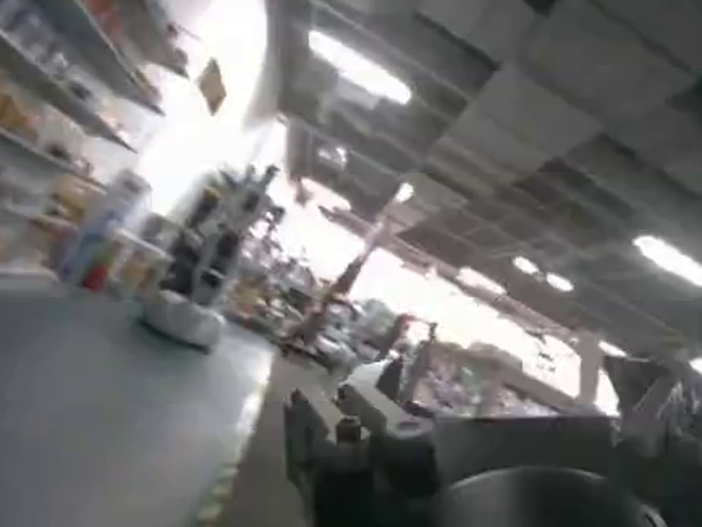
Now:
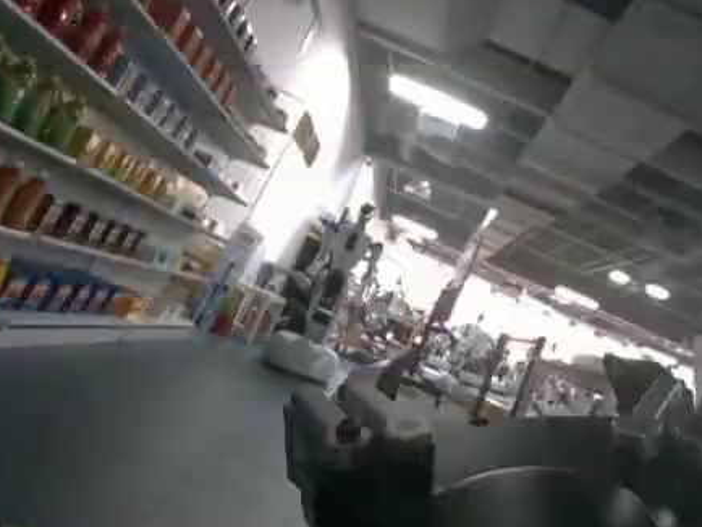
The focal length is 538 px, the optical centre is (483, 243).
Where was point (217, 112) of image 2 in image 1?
[99, 41]
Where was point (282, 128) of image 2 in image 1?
[181, 71]
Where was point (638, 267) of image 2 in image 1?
[543, 257]
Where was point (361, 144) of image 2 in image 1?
[275, 100]
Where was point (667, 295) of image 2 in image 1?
[568, 286]
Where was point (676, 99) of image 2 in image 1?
[594, 100]
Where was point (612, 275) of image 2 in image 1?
[517, 262]
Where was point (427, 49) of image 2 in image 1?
[354, 10]
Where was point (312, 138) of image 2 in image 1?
[219, 86]
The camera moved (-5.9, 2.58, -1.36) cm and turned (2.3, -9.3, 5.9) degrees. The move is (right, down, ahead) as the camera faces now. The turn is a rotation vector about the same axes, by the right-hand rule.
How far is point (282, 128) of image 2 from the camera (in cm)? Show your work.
Match in image 1: (181, 71)
Lens distortion: small
Corrected for the turn = (181, 71) rotated by (-2.3, 9.3, -5.9) degrees = (276, 131)
Disparity in x = 276 - 282 = -6 px, too small to triangulate
Depth: about 451.1 cm
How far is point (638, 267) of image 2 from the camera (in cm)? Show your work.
Match in image 1: (543, 257)
Lens distortion: small
Corrected for the turn = (543, 257) rotated by (-2.3, 9.3, -5.9) degrees = (636, 268)
Disparity in x = 636 - 638 = -2 px, too small to triangulate
Depth: about 1085.1 cm
